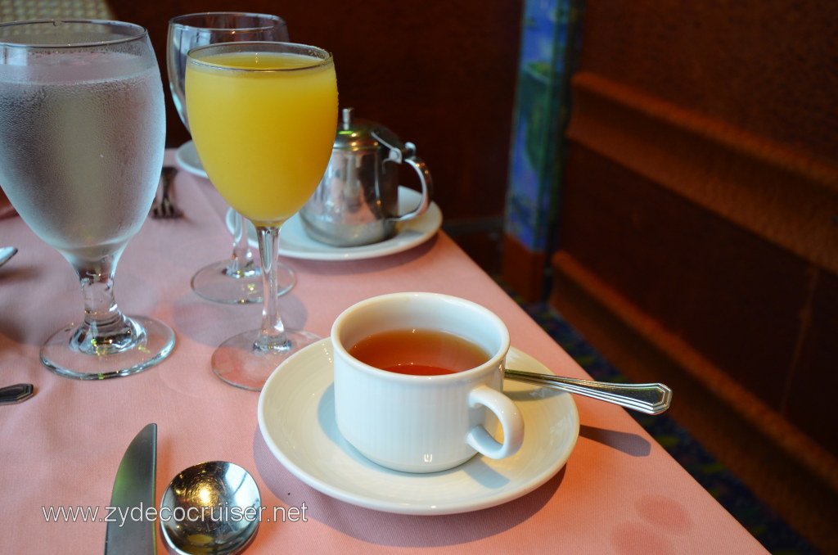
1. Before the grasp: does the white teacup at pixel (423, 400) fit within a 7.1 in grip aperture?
Yes.
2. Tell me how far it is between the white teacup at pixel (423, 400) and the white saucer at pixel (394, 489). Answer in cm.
Roughly 4 cm.
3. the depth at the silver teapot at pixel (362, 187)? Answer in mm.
The silver teapot at pixel (362, 187) sits about 785 mm away.
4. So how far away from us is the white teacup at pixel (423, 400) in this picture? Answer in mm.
Roughly 507 mm.
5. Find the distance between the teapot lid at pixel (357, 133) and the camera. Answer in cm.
Depth: 78 cm.
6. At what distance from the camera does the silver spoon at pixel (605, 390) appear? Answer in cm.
Around 56 cm.
